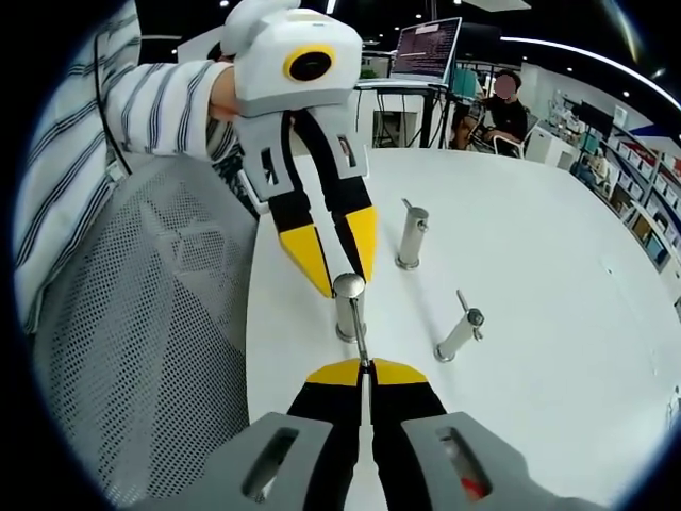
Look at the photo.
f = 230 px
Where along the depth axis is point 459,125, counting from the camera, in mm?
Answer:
Point 459,125 has a depth from the camera of 1720 mm.
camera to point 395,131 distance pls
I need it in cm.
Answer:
From the lens, point 395,131 is about 203.1 cm away.
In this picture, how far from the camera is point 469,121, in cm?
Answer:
In this image, the depth of point 469,121 is roughly 162.4 cm.
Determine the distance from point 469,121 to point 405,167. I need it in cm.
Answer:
The 3D distance between point 469,121 and point 405,167 comes to 192.7 cm.
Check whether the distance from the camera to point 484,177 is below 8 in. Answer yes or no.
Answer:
no
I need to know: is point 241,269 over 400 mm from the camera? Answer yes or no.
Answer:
no
